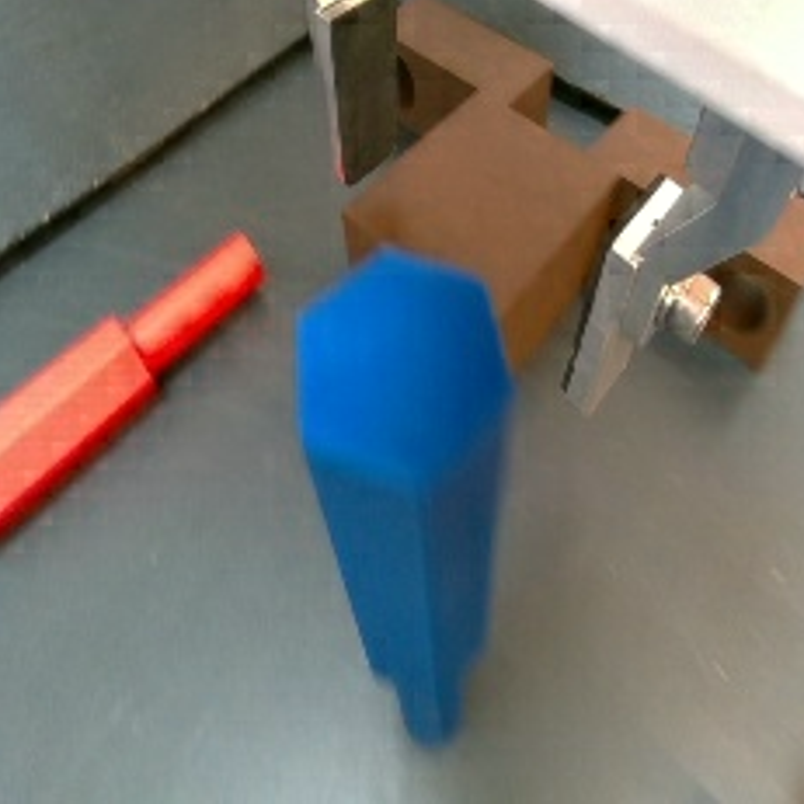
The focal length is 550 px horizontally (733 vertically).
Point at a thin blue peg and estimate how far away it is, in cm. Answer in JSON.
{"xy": [412, 475], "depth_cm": 4.8}
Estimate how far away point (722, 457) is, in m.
0.163
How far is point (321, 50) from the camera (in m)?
0.159
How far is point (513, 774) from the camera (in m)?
0.124
